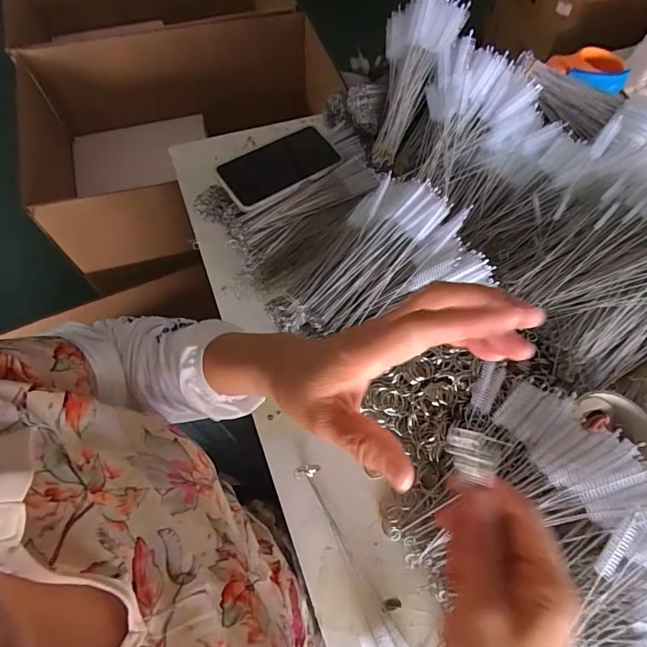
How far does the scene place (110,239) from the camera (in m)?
0.789

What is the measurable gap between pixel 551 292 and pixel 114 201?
0.676 m

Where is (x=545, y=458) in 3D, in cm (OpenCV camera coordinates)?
(19.5, 11.8, 36.8)

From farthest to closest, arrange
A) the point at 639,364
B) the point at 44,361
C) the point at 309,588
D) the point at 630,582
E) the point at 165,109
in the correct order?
the point at 165,109
the point at 639,364
the point at 309,588
the point at 630,582
the point at 44,361

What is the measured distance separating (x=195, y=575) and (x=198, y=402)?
0.393 ft

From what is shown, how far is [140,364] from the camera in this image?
35.1cm

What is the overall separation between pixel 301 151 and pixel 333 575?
507 mm

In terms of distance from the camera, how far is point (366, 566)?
0.405m

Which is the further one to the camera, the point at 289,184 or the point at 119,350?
the point at 289,184

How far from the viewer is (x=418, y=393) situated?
1.465 feet

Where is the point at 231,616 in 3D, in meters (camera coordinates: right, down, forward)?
(-0.054, 0.172, 0.252)

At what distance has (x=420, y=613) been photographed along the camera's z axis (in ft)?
1.285

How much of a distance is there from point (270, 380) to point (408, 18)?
0.529 meters

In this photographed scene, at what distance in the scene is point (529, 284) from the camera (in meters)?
0.464

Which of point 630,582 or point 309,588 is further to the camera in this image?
point 309,588

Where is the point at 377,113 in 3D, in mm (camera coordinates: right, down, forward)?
(77, -303, 596)

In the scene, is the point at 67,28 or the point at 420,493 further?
the point at 67,28

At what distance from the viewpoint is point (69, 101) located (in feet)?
3.260

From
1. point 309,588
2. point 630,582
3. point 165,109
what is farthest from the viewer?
point 165,109

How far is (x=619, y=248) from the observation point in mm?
436

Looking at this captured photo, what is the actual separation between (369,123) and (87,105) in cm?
79.2

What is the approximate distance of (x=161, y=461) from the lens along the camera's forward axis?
29.3 centimetres

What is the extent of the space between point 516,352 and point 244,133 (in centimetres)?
56.4
